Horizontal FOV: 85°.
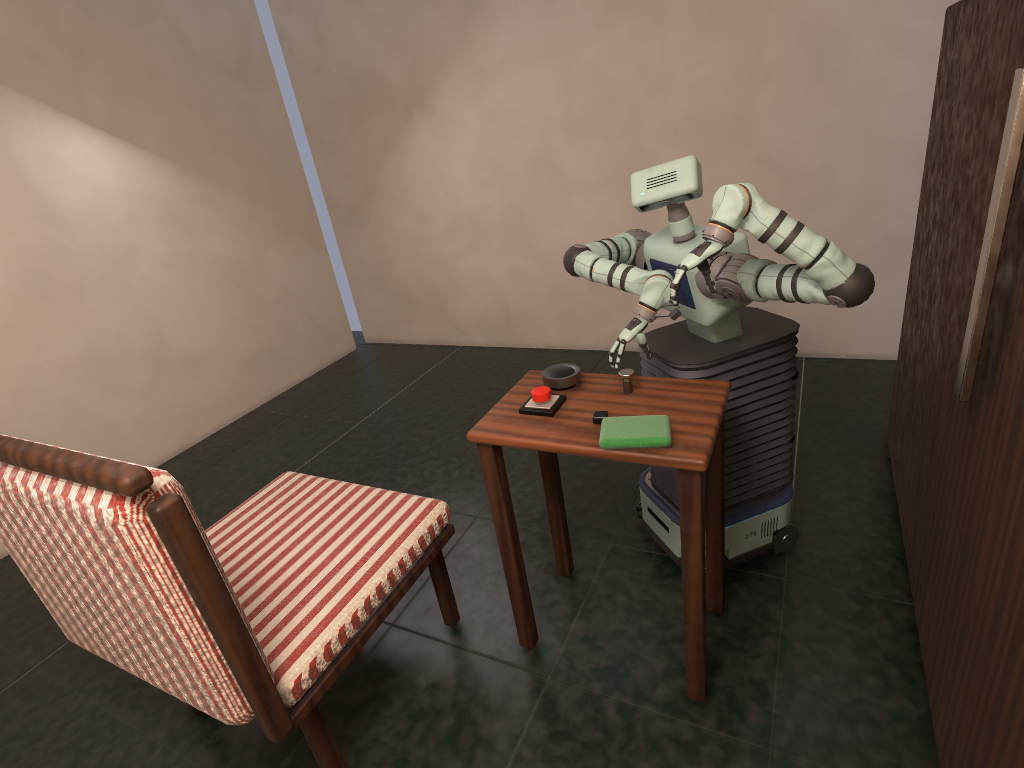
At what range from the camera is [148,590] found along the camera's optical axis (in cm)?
99.8

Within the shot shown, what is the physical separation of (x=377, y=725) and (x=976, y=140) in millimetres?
2193

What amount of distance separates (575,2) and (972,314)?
9.138 feet

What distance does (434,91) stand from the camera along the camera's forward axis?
11.785 ft

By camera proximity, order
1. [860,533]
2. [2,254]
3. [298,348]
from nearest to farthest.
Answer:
1. [860,533]
2. [2,254]
3. [298,348]

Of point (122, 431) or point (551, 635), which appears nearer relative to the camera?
point (551, 635)

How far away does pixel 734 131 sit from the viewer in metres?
2.952

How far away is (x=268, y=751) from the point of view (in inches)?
63.02

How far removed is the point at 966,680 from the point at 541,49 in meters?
3.337

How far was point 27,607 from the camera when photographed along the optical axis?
2.353 m

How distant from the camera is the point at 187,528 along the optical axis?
973 mm

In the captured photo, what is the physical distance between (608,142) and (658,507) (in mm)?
2257

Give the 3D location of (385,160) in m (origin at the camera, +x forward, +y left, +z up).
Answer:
(3.981, 0.901, 1.591)

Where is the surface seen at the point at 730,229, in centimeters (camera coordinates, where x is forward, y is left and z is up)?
(114.7, -44.8, 31.7)

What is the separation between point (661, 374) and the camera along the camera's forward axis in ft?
5.674

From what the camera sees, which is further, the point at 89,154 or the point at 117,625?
the point at 89,154

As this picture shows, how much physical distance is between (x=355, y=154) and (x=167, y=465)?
2457 millimetres

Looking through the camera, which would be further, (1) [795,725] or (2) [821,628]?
(2) [821,628]

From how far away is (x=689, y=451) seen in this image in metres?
1.216

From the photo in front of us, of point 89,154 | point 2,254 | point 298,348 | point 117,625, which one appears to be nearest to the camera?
point 117,625

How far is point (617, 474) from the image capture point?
2540 millimetres

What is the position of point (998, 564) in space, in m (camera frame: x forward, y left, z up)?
(1.006, -0.875, -0.325)

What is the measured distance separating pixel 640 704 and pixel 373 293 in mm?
3760
